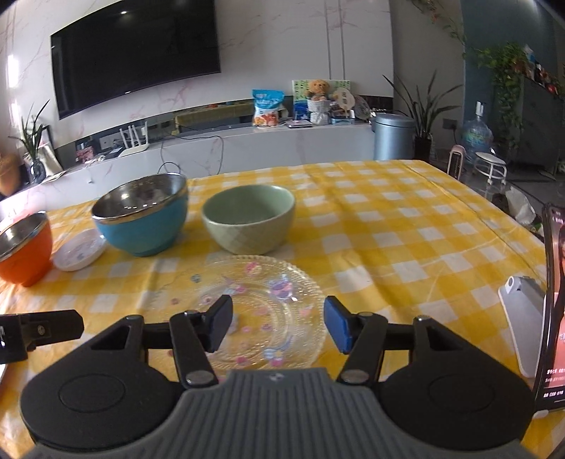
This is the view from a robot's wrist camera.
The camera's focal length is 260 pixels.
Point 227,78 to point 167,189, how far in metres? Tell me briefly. It comes to 1.45 m.
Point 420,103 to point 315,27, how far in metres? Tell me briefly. It comes to 0.85 m.
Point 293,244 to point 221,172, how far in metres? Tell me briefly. It comes to 1.30 m.
